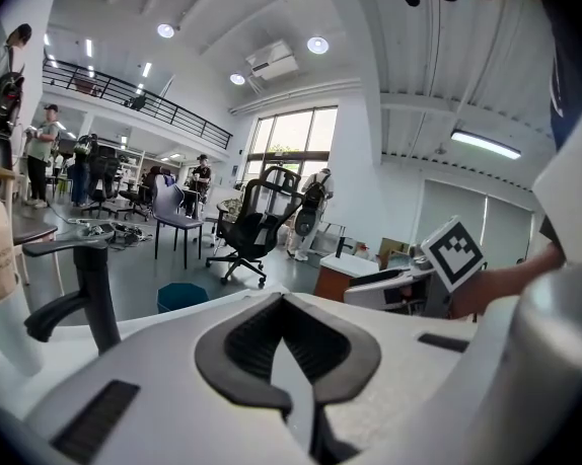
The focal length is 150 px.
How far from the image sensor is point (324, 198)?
233.5 cm

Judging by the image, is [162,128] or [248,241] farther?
[162,128]

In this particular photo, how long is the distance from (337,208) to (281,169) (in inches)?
118.91

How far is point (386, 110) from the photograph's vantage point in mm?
1719

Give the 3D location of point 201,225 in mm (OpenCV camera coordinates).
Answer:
(-946, -64, 1456)

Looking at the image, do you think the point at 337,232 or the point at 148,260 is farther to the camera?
the point at 337,232

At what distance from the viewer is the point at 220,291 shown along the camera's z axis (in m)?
1.122

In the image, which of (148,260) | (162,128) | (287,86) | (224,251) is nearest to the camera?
(148,260)

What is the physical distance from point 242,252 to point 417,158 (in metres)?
4.134

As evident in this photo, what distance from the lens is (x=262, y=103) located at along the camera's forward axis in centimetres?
448.7

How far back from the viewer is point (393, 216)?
317.5cm

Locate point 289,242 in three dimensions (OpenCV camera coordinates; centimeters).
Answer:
(-3.2, 21.6, 321.7)

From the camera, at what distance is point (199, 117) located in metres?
3.961

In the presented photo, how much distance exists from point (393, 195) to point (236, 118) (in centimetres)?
674.1

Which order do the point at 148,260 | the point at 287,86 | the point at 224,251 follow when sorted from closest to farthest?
the point at 148,260
the point at 224,251
the point at 287,86

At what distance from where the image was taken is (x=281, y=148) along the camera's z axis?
16.283 feet

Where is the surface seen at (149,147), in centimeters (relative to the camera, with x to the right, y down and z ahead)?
(-560.5, -330.2, 406.2)

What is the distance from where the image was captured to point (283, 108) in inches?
180.63

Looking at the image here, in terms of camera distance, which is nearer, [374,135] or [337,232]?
[374,135]

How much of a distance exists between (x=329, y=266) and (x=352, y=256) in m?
0.502

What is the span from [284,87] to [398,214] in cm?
551.0

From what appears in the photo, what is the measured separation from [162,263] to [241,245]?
823 millimetres

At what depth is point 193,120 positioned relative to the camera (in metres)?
3.825
